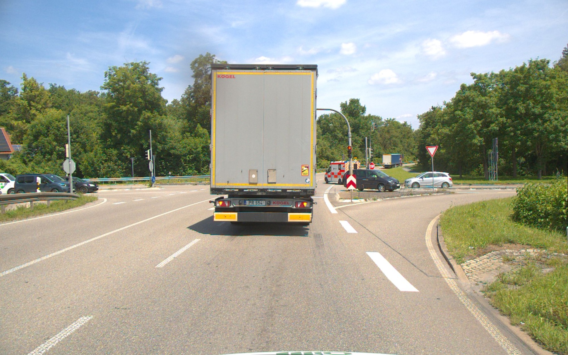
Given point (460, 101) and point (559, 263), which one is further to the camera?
point (460, 101)

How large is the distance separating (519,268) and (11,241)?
1025cm

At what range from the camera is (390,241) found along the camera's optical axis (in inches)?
423

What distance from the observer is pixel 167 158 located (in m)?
63.5

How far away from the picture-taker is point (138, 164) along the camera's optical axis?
60.5 meters

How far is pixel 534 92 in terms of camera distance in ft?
170

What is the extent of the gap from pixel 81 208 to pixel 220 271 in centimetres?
1511

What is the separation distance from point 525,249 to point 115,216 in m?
12.8

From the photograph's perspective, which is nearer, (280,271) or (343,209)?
(280,271)

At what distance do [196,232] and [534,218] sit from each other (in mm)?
9706

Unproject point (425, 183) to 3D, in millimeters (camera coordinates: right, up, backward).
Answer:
(12603, -755, -44096)

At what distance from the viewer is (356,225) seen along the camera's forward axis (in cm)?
1401

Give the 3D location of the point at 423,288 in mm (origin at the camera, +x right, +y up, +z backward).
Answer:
(1840, -1476, -6511)

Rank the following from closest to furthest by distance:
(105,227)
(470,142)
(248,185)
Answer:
(248,185) < (105,227) < (470,142)

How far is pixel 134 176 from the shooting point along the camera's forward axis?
60.6 meters

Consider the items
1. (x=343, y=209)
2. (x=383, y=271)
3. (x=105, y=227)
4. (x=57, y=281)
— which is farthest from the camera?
(x=343, y=209)

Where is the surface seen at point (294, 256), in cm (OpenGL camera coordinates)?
(10, -144, -875)

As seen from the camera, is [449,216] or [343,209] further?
[343,209]

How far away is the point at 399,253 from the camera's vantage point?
926cm

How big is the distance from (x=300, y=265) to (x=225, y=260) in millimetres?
1360

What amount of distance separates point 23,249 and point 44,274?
8.99 feet

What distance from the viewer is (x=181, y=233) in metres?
12.1

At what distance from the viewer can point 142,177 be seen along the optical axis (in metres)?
63.0
